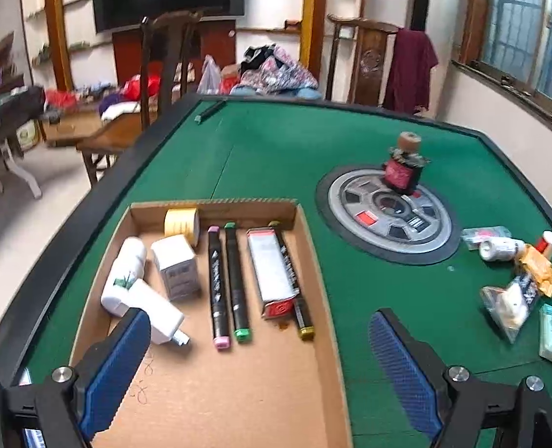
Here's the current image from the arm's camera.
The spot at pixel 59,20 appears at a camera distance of 63.7 in.
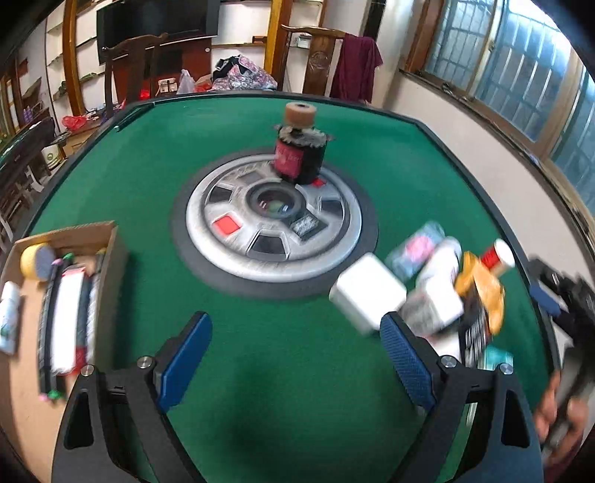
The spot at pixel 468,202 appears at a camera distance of 12.7 in.
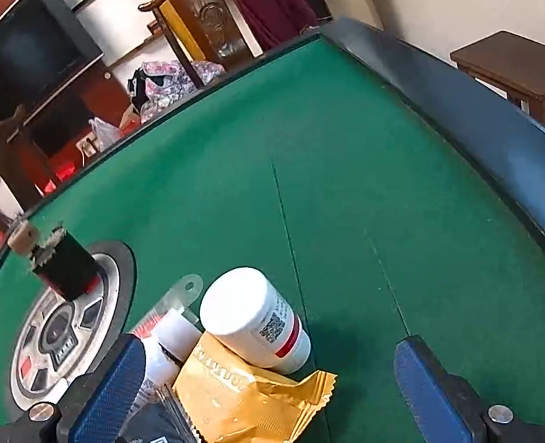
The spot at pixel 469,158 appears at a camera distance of 8.1 in.
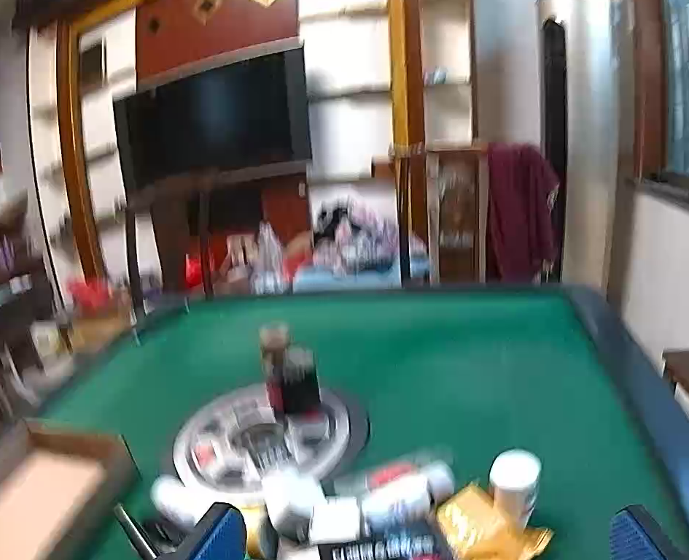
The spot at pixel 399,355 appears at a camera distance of 21.3 in.
